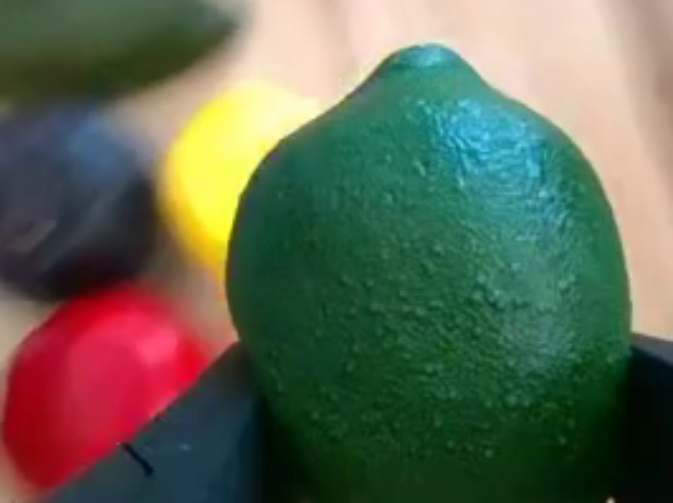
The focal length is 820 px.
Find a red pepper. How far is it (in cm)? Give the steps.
Position in the image: (112, 357)
Endpoints: (5, 451), (167, 309)
Apparent size = sqrt((167 - 5)^2 + (451 - 309)^2) = 215 px
Actual size: about 5.7 cm
Distance from the camera = focal length * actual size / apparent size = 820 * 5.7 / 215 = 21.7 cm
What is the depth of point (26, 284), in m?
0.242
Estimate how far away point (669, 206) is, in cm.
25.2
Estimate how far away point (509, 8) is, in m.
0.278
